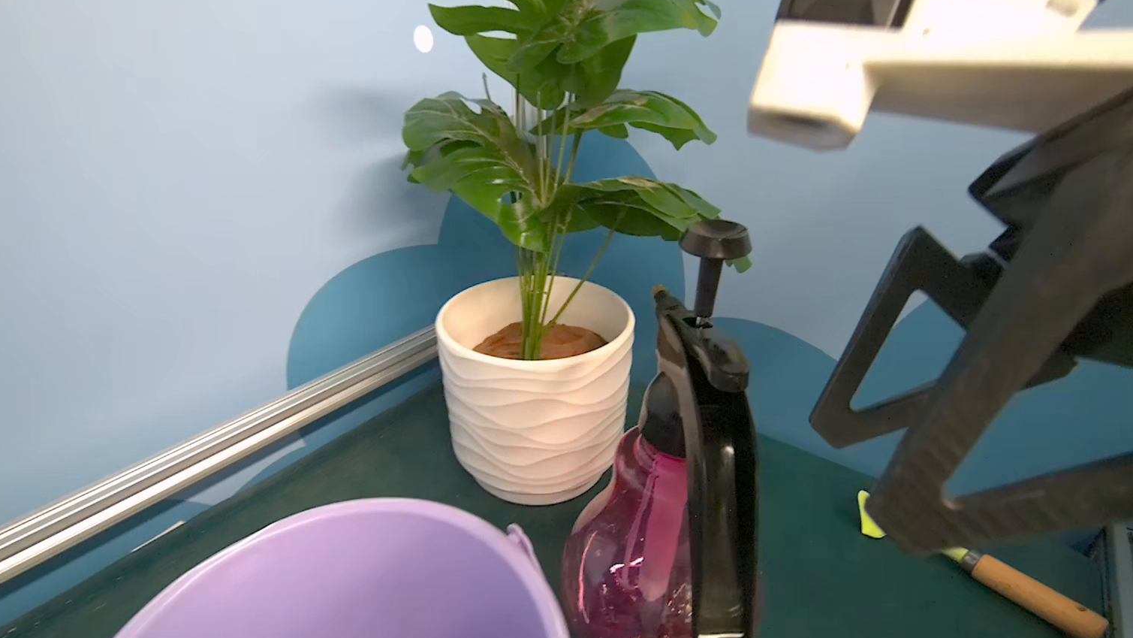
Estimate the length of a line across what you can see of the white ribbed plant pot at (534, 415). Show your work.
True span: about 17.4 cm
Edge pixels: (443, 384), (627, 399)
Span in the image = sqrt((627 - 443)^2 + (399 - 384)^2) = 185 px
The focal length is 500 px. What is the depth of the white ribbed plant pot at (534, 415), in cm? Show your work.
Distance from the camera = focal length * true span / span in the image = 500 * 17.4 / 185 = 47.0 cm
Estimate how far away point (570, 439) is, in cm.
46.2
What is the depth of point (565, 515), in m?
0.499
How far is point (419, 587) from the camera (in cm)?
28.0
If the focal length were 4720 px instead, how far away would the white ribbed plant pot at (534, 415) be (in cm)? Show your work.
Distance from the camera = focal length * true span / span in the image = 4720 * 17.4 / 185 = 443.9 cm
